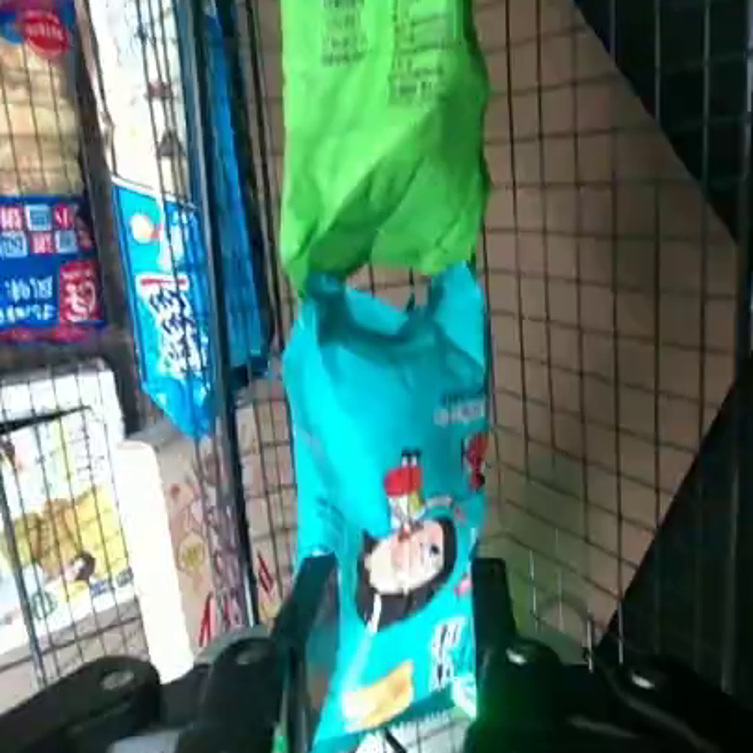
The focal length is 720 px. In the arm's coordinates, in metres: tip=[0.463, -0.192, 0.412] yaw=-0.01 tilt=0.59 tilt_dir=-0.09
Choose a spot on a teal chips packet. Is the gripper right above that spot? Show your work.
Teal chips packet: pixel (391, 502)
Spot straight below the gripper: (374, 561)
Error right in the image ≈ 0.004 m
Error up in the image ≈ 0.014 m
Image right, in the arm's axes = (cos(yaw), sin(yaw)) = (cos(-0.01), sin(-0.01)) = (1.000, -0.010)
Image up, in the arm's axes = (-sin(yaw), cos(yaw)) = (0.010, 1.000)
Move = error right × image right + error up × image up = 0.004 × (1.000, -0.010) + 0.014 × (0.010, 1.000) = (0.004, 0.014) m
Target = tip + move = (0.463, -0.192) + (0.004, 0.014) = (0.467, -0.178) m
Length of the move = √(0.004² + 0.014²) = 0.015 m
Lined up (within 0.02 m)? 0.015 < 0.02, so yes
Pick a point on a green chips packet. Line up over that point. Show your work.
Green chips packet: pixel (383, 75)
Spot straight below the gripper: (374, 561)
Error right in the image ≈ 0.008 m
Error up in the image ≈ 0.111 m
Image right, in the arm's axes = (cos(yaw), sin(yaw)) = (cos(-0.01), sin(-0.01)) = (1.000, -0.010)
Image up, in the arm's axes = (-sin(yaw), cos(yaw)) = (0.010, 1.000)
Move = error right × image right + error up × image up = 0.008 × (1.000, -0.010) + 0.111 × (0.010, 1.000) = (0.009, 0.111) m
Target = tip + move = (0.463, -0.192) + (0.009, 0.111) = (0.472, -0.081) m
Length of the move = √(0.009² + 0.111²) = 0.111 m
Lined up already (within 0.02 m)? 0.111 ≥ 0.02, so no
